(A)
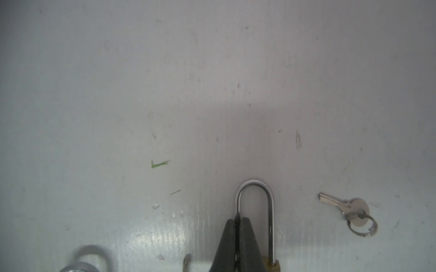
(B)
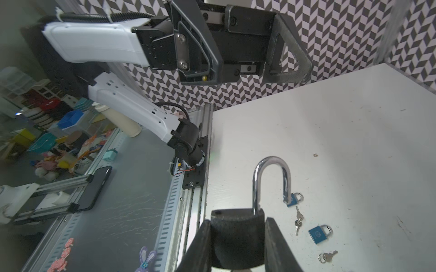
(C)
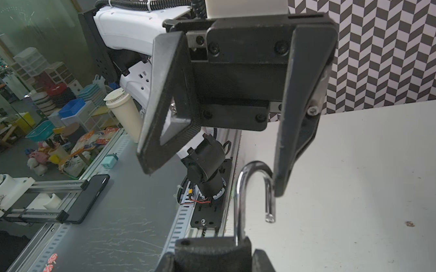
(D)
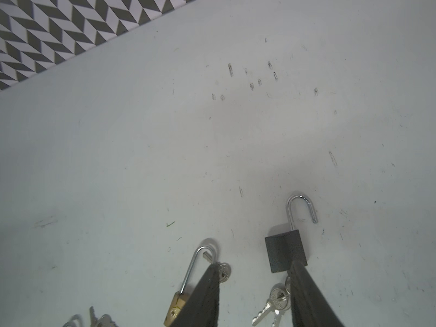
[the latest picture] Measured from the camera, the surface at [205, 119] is 23.9 cm away.
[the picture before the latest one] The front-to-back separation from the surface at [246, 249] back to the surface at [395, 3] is 44.2 cm.
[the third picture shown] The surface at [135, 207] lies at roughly 58.7 cm from the camera.
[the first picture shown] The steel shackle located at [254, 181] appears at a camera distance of 9.5 cm.
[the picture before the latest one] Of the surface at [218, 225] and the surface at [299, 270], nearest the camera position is the surface at [299, 270].
